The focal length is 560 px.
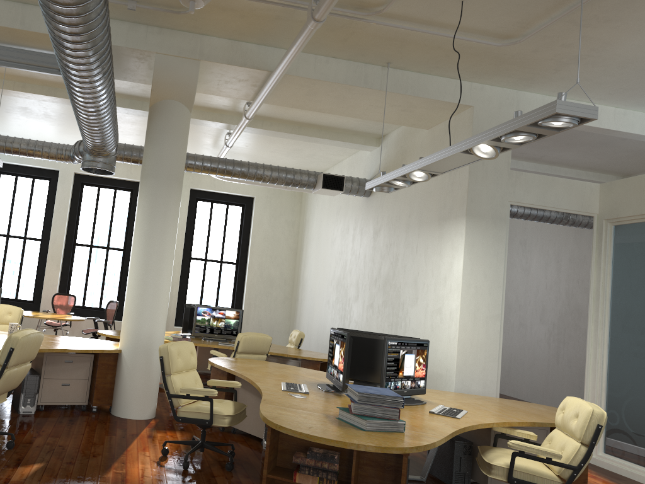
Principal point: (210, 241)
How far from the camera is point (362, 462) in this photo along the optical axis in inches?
142

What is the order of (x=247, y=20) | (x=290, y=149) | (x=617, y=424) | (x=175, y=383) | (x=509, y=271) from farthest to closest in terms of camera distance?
(x=509, y=271), (x=290, y=149), (x=617, y=424), (x=247, y=20), (x=175, y=383)

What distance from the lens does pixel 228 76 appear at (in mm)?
6810

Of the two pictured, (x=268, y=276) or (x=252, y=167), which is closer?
(x=252, y=167)

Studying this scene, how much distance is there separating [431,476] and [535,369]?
7932 millimetres

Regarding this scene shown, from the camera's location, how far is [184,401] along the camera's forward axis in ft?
16.1

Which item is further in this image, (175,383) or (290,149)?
(290,149)

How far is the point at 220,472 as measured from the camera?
186 inches

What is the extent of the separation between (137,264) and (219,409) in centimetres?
228

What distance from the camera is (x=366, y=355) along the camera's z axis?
217 inches

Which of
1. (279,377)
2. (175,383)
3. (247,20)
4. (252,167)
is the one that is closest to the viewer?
(175,383)

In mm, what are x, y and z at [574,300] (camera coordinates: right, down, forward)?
(7098, 1137, 10897)

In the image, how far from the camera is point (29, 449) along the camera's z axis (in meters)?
4.79

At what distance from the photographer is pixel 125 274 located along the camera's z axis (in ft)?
43.1

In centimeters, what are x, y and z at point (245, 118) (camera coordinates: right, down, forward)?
(50, -175, 794)

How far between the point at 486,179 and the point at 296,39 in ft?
10.2

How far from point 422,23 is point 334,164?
19.7 feet

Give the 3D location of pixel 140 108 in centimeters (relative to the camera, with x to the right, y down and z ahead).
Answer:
(-114, -215, 899)

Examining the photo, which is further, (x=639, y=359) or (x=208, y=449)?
(x=639, y=359)

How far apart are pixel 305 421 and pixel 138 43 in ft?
15.0

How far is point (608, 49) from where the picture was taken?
5.75 metres

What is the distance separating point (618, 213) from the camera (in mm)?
6717

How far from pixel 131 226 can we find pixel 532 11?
9.55 m
